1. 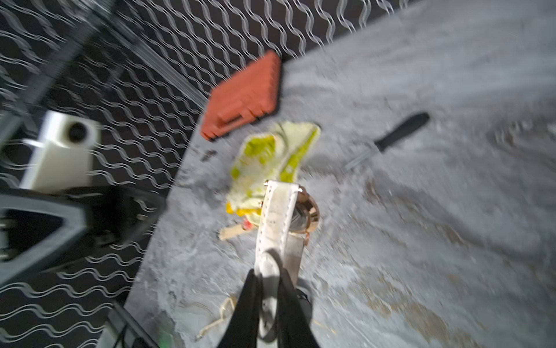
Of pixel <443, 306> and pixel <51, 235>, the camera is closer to pixel <51, 235>.
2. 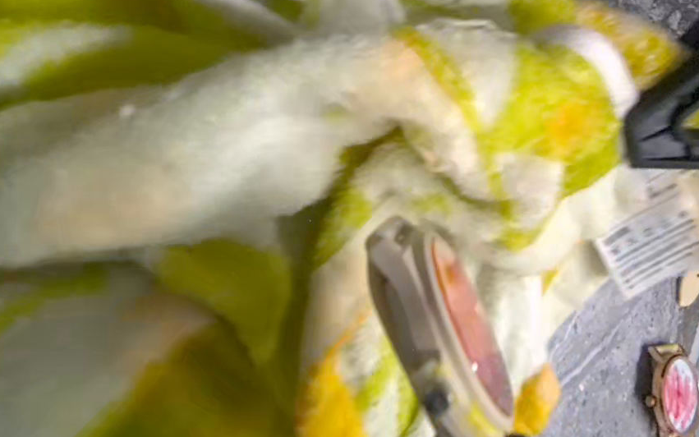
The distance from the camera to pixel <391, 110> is 4.0 in.
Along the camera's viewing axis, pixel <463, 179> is 4.2 in out.
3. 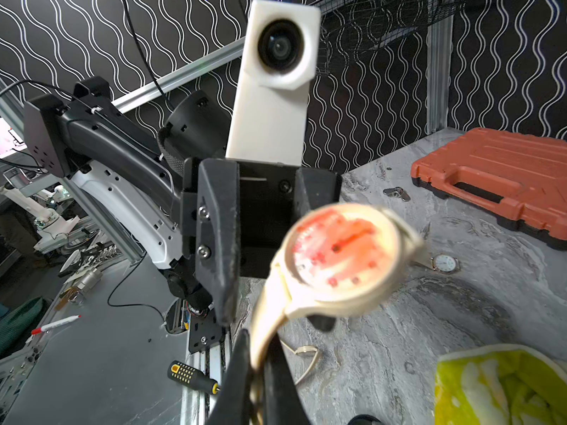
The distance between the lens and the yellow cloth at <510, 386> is 11.6 in.
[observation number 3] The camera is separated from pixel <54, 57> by 17.9 in.
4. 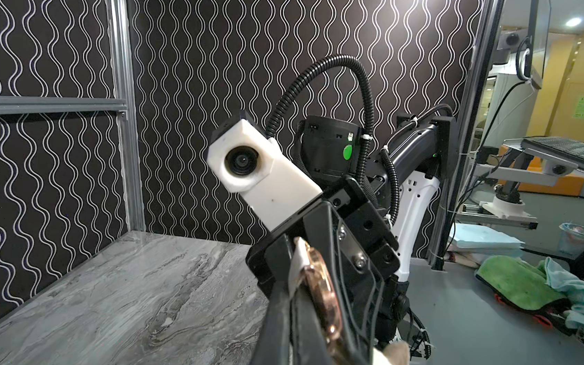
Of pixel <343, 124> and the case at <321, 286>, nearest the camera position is the case at <321, 286>.
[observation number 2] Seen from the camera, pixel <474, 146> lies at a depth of 4.0 in.
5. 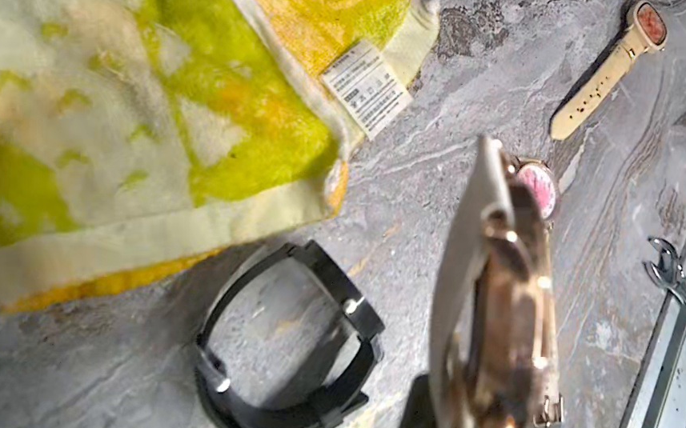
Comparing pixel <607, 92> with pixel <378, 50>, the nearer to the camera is pixel <378, 50>.
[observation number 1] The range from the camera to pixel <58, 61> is 20.2 in.
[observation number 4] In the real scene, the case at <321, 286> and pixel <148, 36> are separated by 34.8 in, point to point.
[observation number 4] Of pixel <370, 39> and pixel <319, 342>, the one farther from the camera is pixel <370, 39>.
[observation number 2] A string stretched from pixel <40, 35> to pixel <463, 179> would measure 2.9 in.
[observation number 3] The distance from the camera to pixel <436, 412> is 11.9 in.
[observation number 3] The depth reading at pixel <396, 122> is 30.7 in.
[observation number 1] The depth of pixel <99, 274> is 22.6 in.
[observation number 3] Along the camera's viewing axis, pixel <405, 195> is 23.1 in out.
